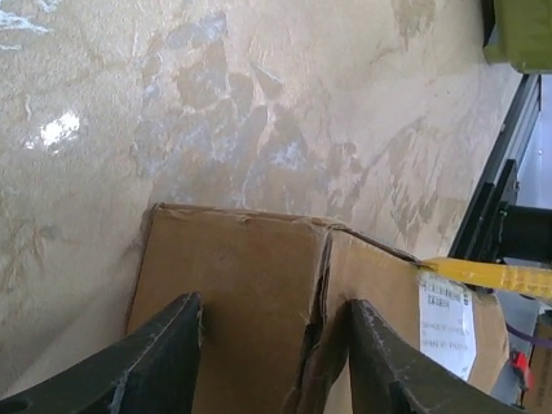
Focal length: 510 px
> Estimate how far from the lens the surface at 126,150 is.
16 centimeters, roughly.
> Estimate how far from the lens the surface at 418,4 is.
34 centimeters, roughly.
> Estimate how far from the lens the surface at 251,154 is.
21 centimeters, roughly.
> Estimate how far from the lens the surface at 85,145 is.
15 centimeters, roughly.
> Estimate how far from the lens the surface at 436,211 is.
43 centimeters, roughly.
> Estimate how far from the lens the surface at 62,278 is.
15 centimeters, roughly.
